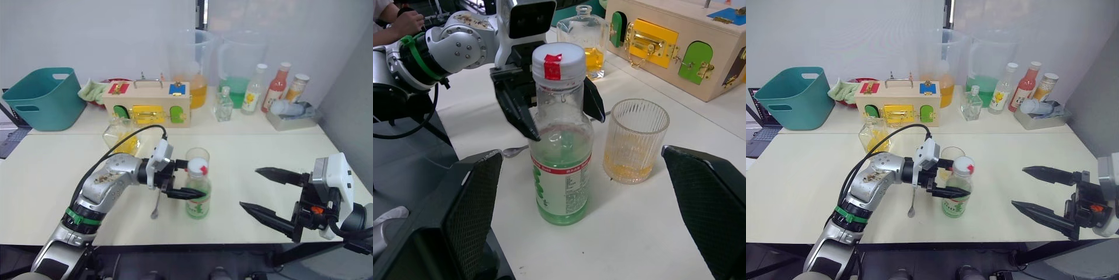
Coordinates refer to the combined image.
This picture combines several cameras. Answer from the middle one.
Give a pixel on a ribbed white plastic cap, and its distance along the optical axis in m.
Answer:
[558, 62], 0.156 m

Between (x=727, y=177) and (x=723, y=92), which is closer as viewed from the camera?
(x=727, y=177)

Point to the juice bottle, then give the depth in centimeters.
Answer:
(561,170), 21.4 centimeters

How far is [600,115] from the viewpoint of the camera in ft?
0.75

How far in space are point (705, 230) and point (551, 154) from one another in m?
0.14

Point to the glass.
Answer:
[635,141]

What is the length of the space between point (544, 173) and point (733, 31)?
15.02 inches

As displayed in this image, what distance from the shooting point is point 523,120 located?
0.19m

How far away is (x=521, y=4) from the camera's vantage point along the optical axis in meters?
0.18

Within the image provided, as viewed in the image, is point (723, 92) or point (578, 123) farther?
point (723, 92)

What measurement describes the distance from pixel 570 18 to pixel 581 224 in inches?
14.57

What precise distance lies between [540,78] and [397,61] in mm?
212

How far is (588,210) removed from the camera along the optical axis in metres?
0.29

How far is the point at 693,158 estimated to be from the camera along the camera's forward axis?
80mm

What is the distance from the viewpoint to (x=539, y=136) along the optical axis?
0.19 m

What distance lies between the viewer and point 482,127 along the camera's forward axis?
40.4cm

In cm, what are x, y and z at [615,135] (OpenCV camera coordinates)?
(6.7, -0.6, 28.3)

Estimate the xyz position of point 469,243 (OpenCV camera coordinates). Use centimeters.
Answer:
(-2.6, 3.0, 6.8)

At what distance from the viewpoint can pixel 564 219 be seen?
0.27 metres

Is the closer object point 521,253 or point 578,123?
point 578,123
